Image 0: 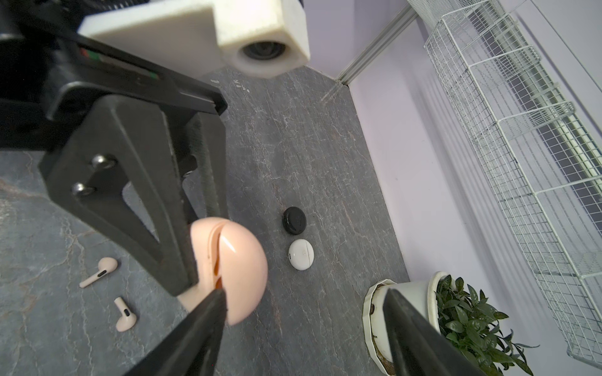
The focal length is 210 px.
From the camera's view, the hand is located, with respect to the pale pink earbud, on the right.
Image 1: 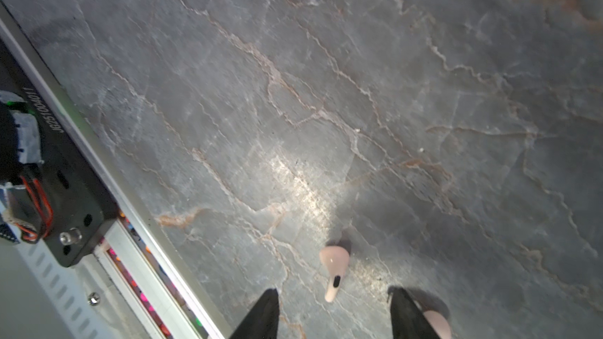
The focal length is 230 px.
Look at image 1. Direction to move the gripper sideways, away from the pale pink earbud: left.
